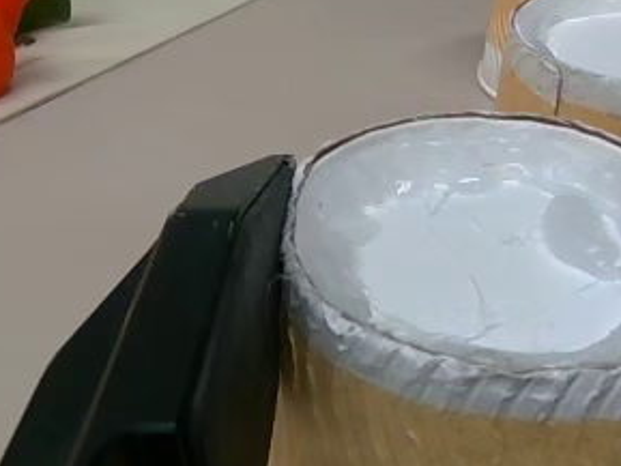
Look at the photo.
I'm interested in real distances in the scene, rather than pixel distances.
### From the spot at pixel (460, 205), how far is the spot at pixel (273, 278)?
1.0 inches.

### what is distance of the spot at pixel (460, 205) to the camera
3.9 inches.

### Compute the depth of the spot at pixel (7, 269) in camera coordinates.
9.4 inches.

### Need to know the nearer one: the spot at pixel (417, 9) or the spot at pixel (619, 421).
The spot at pixel (619, 421).

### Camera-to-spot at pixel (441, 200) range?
4.0 inches.

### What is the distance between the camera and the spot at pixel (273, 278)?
3.6 inches.

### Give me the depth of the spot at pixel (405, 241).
3.7 inches.

